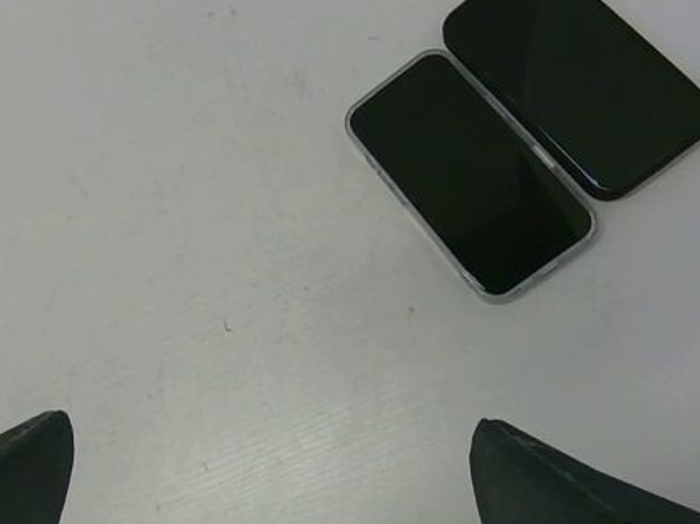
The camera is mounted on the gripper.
[request] Looking at the gripper, is the phone near x=479, y=186 off to its left or its right?
[reply] Right.
[request] From the tips of the fingers, how far forward along the approach axis is the phone near x=479, y=186?
[reply] 0.223 meters.
